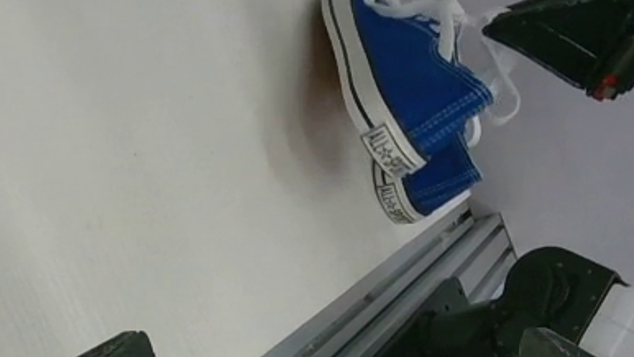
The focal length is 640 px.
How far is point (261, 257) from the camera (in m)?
0.376
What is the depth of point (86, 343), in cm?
26.5
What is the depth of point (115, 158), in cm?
30.3
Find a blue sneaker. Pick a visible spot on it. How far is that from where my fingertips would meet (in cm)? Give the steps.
Where the fingertips would meet: pixel (332, 347), depth ≈ 14.9 cm
Blue sneaker: pixel (409, 94), depth ≈ 43.7 cm
Forward = object depth - fingertip depth = 43.7 - 14.9 = 28.8 cm
Right of the fingertips ≈ 5.4 cm
Down from the fingertips ≈ -13.5 cm
Distance = √(forward² + right² + down²) = √(28.8² + 5.4² + (-13.5)²) = 32.3 cm
